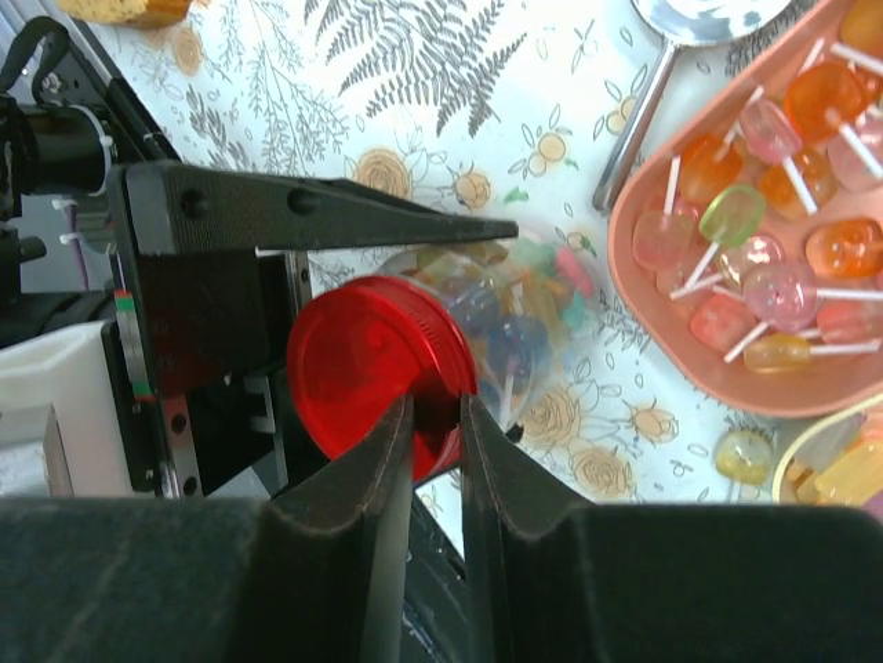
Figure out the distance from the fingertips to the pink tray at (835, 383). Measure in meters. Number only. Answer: 0.138
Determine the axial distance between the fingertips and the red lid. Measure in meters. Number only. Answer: 0.019
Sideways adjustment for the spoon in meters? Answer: right 0.085
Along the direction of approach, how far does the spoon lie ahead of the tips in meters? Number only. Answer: 0.120
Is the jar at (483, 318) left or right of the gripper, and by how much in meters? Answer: right 0.014
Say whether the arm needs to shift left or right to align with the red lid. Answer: left
